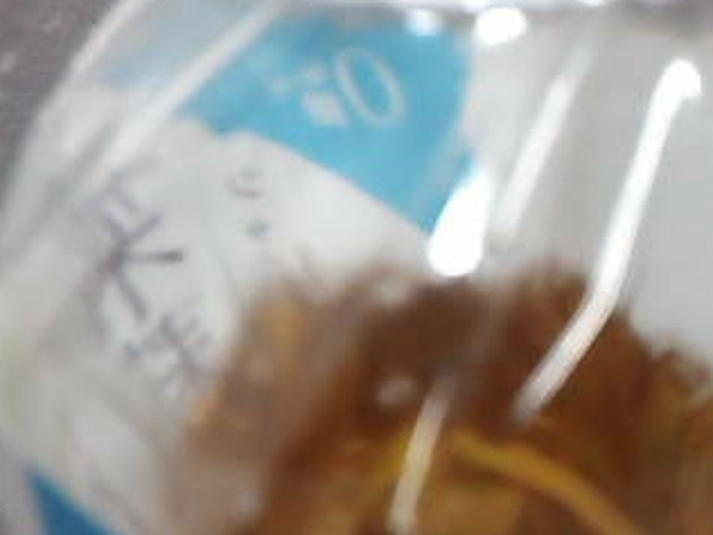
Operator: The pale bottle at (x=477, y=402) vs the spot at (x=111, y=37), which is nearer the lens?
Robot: pale bottle at (x=477, y=402)
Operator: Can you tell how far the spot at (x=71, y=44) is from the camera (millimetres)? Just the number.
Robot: 413
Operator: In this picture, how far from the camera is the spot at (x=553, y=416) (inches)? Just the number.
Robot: 11
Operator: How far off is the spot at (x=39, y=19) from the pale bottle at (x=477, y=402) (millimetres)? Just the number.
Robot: 258
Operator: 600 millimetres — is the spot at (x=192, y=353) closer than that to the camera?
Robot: yep
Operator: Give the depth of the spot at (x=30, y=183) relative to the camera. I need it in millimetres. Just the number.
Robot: 353
